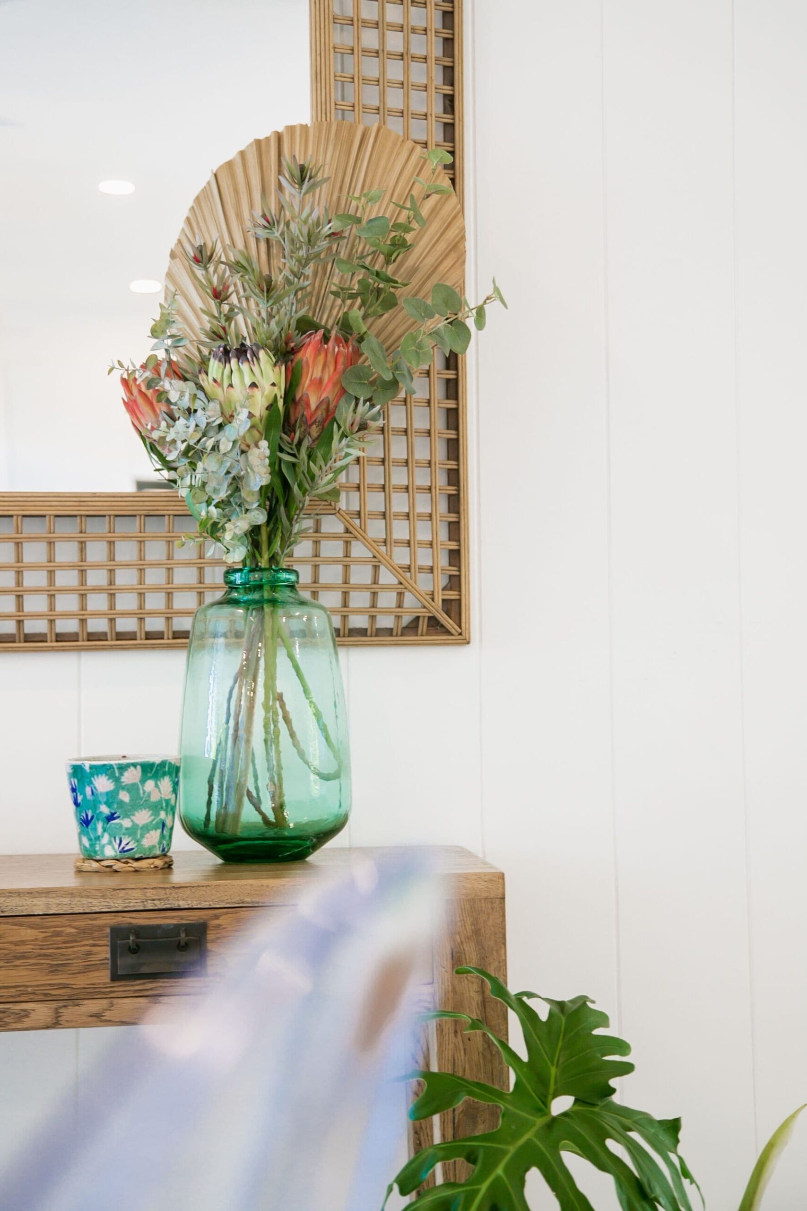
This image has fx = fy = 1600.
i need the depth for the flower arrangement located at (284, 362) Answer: 171.2 centimetres
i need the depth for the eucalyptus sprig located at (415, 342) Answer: 172.7 centimetres
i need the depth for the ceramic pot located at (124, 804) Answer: 167.8 centimetres
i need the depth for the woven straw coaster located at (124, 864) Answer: 169.0 centimetres
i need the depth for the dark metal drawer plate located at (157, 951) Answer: 159.6 centimetres
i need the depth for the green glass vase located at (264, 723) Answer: 170.1 centimetres
